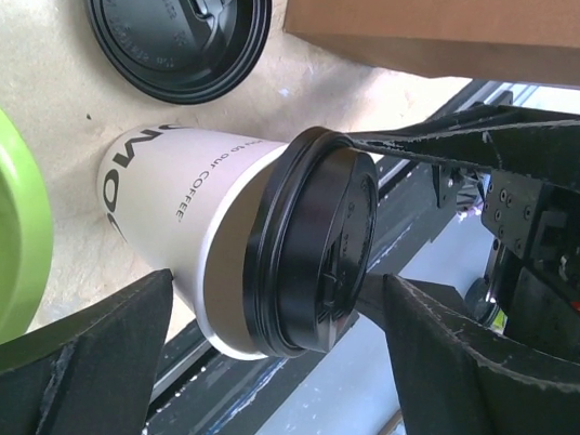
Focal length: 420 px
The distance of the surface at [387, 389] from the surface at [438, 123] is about 464 mm.
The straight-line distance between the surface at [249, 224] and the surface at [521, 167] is 95 mm.
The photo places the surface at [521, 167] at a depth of 142 mm.
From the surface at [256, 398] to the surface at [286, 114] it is 235 mm.
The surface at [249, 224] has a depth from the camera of 136 mm.
